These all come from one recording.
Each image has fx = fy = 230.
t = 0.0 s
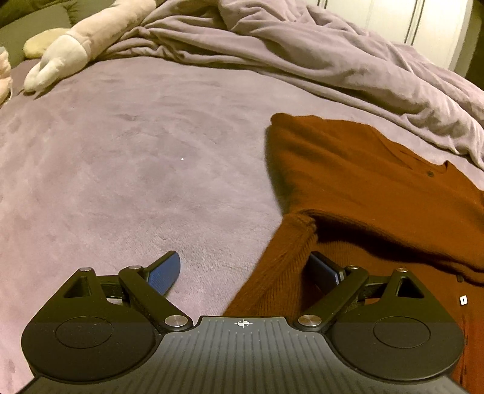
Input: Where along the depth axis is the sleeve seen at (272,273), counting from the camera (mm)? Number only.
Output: 128
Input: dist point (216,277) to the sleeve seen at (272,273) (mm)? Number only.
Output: 42
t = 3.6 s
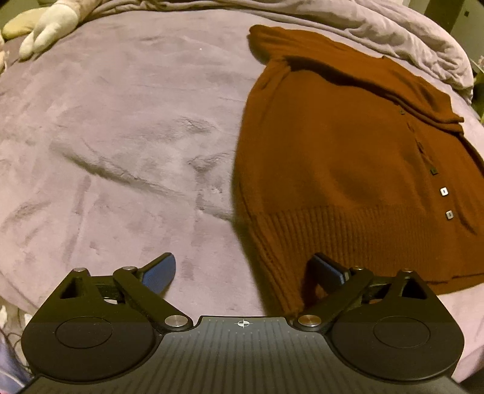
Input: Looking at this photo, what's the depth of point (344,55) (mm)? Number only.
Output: 331
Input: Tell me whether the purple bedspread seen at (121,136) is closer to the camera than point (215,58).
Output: yes
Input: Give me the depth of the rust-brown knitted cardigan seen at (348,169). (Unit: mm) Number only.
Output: 175
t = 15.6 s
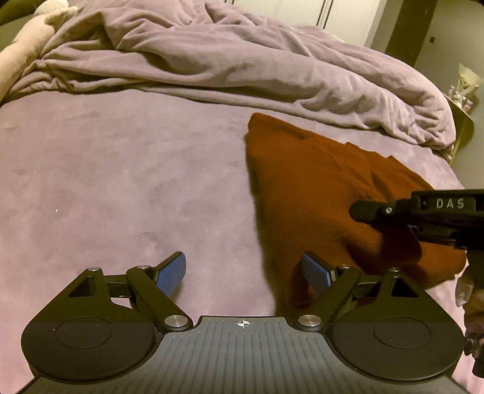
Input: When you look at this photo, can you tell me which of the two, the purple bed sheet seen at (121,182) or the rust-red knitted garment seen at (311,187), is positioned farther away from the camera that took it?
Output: purple bed sheet
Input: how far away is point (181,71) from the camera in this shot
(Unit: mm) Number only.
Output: 397
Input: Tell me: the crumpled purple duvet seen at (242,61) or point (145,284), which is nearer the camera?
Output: point (145,284)
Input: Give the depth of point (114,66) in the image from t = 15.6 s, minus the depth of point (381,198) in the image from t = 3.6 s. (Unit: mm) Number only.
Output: 204
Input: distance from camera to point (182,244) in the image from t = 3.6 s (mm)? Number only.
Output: 157
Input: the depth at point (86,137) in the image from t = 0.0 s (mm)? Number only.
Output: 231
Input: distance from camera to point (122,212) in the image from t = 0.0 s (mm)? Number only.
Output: 170
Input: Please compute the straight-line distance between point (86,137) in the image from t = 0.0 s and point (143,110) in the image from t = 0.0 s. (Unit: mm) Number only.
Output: 93
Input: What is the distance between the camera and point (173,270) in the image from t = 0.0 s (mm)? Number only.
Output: 128
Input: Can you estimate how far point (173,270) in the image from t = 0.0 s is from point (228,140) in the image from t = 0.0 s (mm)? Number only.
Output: 170
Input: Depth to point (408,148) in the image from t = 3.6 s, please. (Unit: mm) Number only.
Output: 211
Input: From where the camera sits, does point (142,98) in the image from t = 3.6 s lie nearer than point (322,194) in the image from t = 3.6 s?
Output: no
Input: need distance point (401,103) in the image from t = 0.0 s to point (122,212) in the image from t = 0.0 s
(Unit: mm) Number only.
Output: 517
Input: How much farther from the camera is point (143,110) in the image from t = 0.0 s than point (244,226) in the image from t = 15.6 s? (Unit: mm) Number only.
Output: 53
